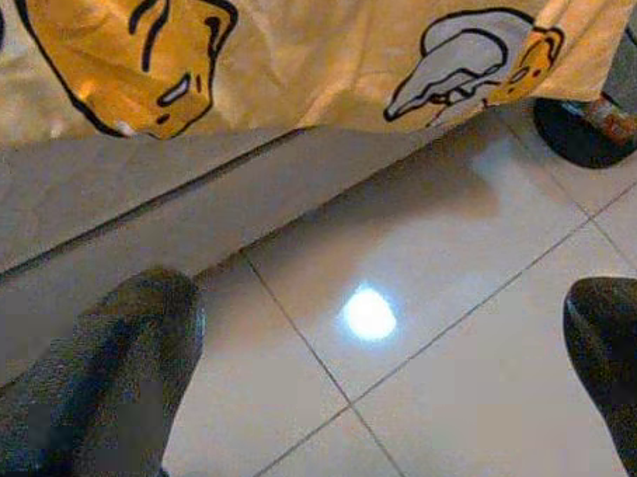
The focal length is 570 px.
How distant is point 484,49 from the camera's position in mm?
547

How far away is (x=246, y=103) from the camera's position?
43.6cm

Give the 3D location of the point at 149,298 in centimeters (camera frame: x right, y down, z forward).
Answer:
(-2.5, 0.9, 8.5)

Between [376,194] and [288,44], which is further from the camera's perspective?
[376,194]

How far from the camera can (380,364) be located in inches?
30.17

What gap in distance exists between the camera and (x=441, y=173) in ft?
2.88

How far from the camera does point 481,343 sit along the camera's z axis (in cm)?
80.0

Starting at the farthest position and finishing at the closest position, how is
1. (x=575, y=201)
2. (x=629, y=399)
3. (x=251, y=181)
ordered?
(x=575, y=201) → (x=251, y=181) → (x=629, y=399)

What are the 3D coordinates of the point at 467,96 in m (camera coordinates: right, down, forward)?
(0.167, -0.159, 0.627)

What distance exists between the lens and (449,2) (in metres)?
0.46

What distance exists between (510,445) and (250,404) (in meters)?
0.35

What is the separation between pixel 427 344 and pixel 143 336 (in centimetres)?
74.7

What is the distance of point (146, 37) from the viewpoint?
1.098 feet

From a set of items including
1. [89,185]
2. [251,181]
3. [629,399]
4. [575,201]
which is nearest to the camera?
[629,399]

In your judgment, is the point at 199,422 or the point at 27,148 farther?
the point at 199,422

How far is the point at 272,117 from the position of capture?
0.48 meters

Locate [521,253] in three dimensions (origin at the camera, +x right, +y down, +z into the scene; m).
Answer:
(0.312, 0.023, 0.857)

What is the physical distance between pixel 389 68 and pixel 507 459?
539mm

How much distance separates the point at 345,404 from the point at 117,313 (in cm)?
69.4

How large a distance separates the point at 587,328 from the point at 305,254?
2.354 feet

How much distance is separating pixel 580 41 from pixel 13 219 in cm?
60.3

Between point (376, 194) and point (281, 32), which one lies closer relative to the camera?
point (281, 32)

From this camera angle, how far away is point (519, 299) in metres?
0.83
